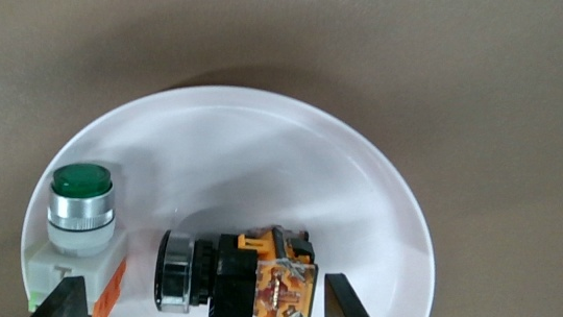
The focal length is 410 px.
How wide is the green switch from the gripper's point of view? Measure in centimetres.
2.3 cm
